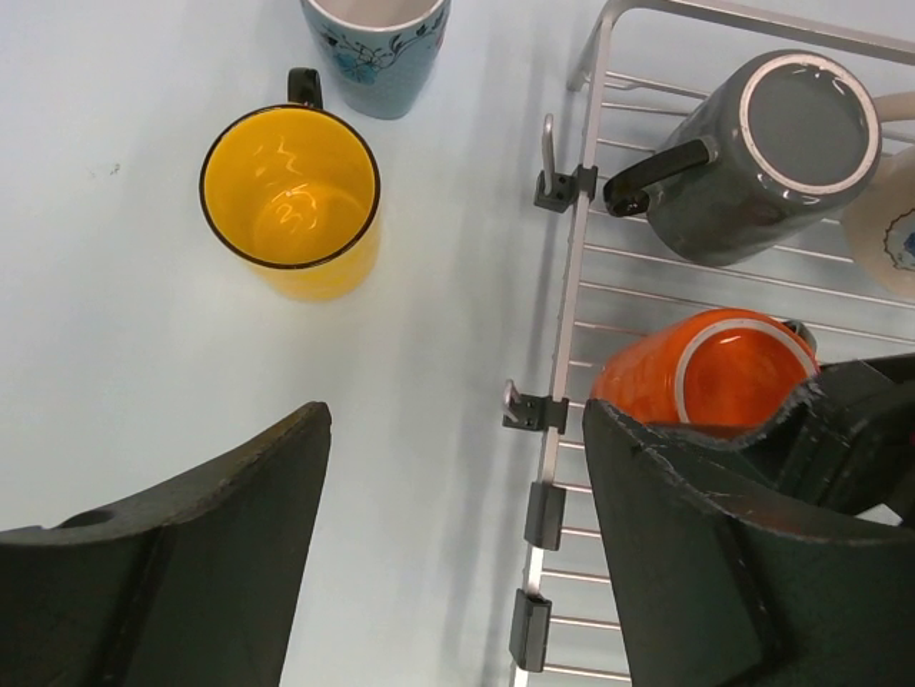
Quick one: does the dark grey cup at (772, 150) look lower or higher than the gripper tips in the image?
The dark grey cup at (772, 150) is higher in the image.
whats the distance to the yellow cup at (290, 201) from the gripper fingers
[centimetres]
Around 25.0 cm to the yellow cup at (290, 201).
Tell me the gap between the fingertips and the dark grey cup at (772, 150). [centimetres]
About 21.2 cm.
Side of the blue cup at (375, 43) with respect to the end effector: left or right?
Confirmed: left.
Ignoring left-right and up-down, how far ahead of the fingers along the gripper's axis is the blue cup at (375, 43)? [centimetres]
Roughly 21.9 cm.
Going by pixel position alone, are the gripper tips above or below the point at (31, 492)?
The gripper tips appear above the point at (31, 492) in the photo.
